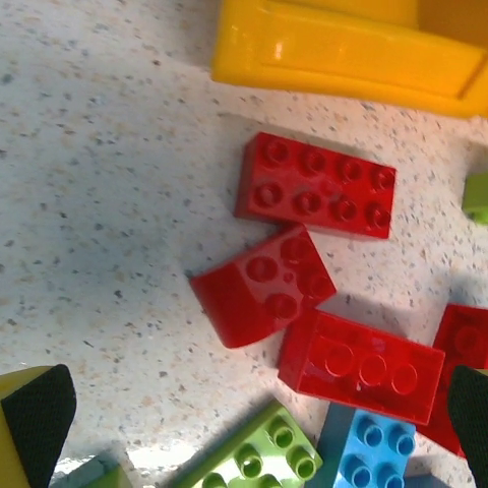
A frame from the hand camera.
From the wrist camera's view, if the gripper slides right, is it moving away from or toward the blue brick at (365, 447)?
toward
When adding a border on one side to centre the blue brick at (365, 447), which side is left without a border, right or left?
left
